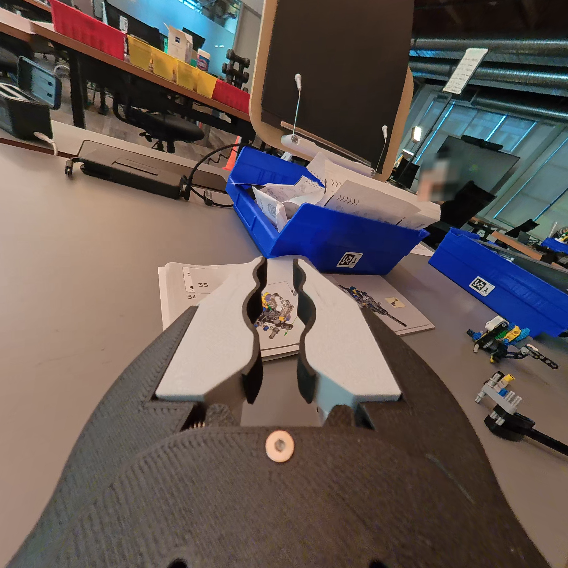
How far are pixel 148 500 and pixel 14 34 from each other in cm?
178.5

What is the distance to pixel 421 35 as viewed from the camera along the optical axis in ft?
15.344

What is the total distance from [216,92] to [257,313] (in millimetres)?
1796

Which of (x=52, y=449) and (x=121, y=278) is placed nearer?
(x=52, y=449)

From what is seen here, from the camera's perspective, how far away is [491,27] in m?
3.889

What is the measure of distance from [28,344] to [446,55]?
22.972ft

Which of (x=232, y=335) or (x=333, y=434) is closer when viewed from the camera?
(x=333, y=434)

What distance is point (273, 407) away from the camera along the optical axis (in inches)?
6.98

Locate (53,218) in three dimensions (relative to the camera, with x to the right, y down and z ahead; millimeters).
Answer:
(-236, -67, 244)

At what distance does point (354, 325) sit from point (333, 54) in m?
0.518

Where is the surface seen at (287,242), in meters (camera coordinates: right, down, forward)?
(0.005, -0.051, 0.295)

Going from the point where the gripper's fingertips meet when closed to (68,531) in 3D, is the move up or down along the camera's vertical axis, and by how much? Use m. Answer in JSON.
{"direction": "down", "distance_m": 0.057}

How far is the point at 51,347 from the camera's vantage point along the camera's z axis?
6.03 inches

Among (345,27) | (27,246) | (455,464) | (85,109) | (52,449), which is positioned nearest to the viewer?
(455,464)

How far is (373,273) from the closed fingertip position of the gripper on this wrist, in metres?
0.336

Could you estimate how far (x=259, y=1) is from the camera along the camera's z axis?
16.234 feet

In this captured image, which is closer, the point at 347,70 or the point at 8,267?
the point at 8,267

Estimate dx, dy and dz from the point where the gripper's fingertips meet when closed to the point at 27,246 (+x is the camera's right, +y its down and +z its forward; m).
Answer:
(-0.221, -0.018, 0.053)

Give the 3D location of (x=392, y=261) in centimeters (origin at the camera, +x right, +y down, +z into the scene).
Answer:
(19.7, -4.1, 43.3)

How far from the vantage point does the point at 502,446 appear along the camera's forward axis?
0.232 meters

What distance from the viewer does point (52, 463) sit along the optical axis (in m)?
0.115

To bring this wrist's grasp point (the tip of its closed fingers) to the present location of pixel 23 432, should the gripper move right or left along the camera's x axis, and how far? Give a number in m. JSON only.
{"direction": "left", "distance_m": 0.131}

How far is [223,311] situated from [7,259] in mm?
221

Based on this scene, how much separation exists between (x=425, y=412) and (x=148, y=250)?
0.282m

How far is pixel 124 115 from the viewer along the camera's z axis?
1.740 meters

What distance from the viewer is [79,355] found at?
15.6 cm

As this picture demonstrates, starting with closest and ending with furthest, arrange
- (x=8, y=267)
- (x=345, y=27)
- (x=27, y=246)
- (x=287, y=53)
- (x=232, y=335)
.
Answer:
(x=232, y=335) → (x=8, y=267) → (x=27, y=246) → (x=287, y=53) → (x=345, y=27)
